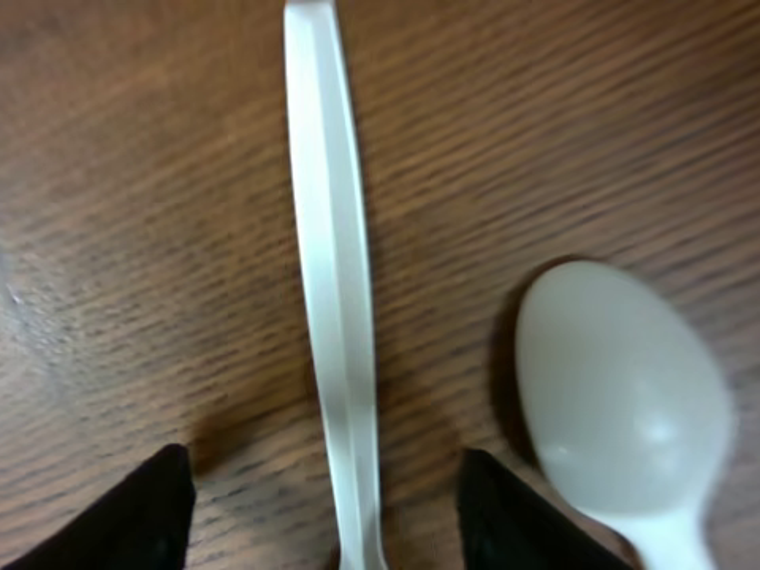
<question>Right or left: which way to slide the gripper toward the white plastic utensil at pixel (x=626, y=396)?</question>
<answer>right</answer>
